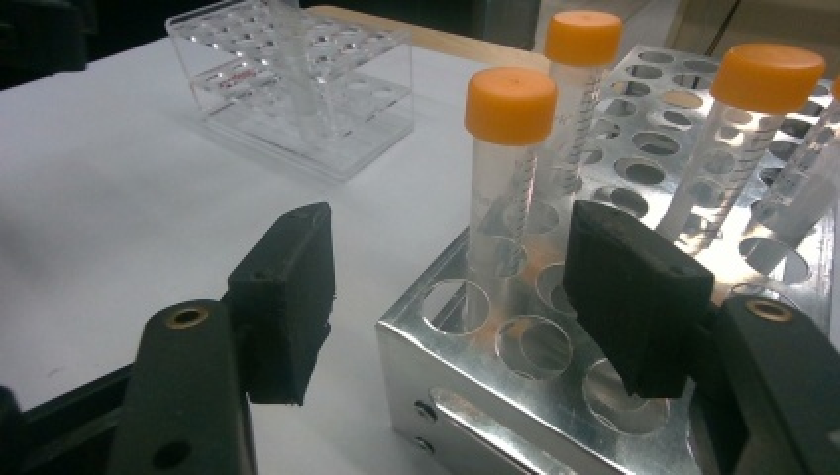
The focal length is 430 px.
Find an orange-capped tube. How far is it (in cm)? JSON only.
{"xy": [512, 94], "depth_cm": 9.5}
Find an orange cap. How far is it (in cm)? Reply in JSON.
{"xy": [767, 74], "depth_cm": 10.3}
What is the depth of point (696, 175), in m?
0.128
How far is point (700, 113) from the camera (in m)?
0.195
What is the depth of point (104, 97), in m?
0.373
